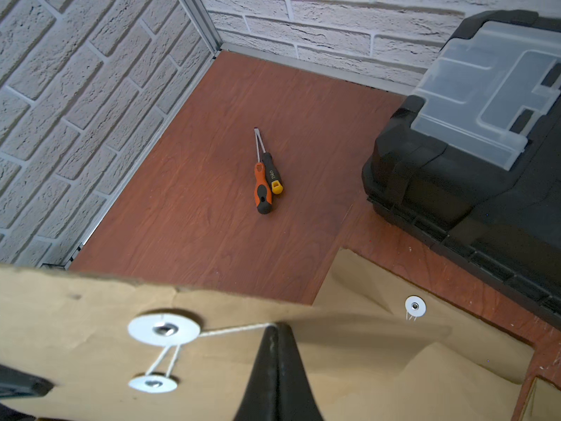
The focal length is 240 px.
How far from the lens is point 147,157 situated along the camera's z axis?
0.59 meters

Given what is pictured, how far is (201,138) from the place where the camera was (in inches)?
21.81

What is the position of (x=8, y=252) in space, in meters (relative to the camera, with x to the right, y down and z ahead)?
(-0.599, 0.087, 0.520)

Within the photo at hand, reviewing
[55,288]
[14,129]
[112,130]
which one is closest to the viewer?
[55,288]

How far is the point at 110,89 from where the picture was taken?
1.771 ft

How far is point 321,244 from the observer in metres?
0.39

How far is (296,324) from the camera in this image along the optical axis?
0.09 meters

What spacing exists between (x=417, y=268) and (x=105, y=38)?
28.35 inches

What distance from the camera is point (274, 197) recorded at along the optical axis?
44.3 centimetres

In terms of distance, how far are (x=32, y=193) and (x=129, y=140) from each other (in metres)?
0.22

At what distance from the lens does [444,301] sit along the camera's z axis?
30.9 centimetres

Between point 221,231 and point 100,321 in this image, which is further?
point 221,231

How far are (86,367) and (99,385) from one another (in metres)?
0.02

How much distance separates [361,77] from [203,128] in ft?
1.20

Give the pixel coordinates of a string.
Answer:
(237,329)

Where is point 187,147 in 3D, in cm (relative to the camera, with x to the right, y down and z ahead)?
(-22.2, -13.9, 55.9)

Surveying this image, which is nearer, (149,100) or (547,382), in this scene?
(547,382)

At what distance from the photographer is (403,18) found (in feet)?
1.15
